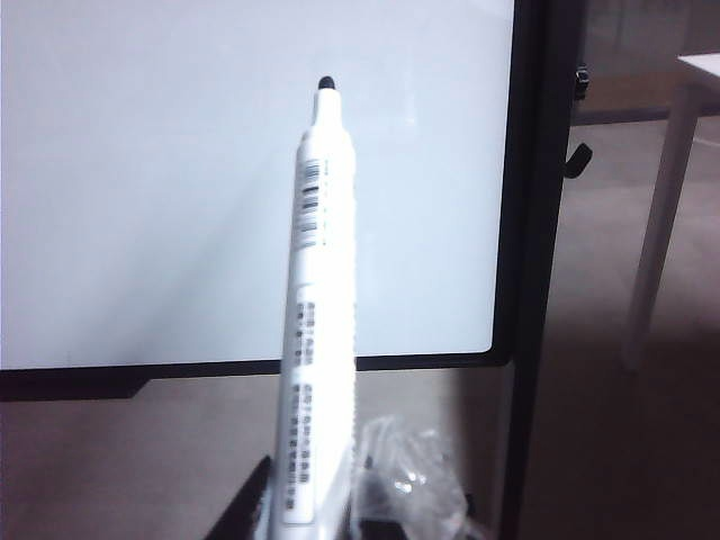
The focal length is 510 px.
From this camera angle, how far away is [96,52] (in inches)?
13.18

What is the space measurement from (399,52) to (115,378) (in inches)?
14.82

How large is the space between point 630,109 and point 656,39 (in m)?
0.379

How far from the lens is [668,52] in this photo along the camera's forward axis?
9.238 feet

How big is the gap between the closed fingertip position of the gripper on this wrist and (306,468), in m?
0.012

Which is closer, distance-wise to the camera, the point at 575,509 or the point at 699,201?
the point at 575,509

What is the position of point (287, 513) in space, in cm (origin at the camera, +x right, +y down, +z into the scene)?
(-1.3, 4.0, 8.3)

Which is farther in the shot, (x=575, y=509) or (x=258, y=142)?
(x=575, y=509)

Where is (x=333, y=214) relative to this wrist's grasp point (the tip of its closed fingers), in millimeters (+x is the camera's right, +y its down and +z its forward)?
(2, -49, 14)

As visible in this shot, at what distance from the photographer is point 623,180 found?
2.403m

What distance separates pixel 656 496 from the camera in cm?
111.3

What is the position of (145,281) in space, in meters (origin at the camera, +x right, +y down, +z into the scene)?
(-0.183, 0.011, 0.426)

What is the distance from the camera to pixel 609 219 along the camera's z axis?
6.897 ft

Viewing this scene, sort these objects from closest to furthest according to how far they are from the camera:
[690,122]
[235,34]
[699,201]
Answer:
1. [235,34]
2. [690,122]
3. [699,201]

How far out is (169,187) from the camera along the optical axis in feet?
1.256

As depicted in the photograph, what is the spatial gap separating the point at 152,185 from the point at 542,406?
122.8cm

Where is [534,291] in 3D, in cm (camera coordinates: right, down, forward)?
(13.7, 1.9, 41.7)

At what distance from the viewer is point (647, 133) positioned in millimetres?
2915

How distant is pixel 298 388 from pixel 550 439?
132.2 centimetres

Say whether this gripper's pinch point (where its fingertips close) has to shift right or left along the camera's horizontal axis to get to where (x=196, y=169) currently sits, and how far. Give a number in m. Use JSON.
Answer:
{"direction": "left", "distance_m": 0.116}

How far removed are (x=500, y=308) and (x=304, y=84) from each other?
241 mm

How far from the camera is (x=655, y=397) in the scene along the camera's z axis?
4.398 feet

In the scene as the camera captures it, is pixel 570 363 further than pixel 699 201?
No

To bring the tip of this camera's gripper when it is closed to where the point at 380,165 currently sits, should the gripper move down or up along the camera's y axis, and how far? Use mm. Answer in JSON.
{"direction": "up", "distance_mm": 113}

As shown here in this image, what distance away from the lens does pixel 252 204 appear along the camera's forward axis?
15.38 inches

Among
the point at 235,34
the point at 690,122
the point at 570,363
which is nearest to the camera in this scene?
the point at 235,34

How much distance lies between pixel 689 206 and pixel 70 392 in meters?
2.353
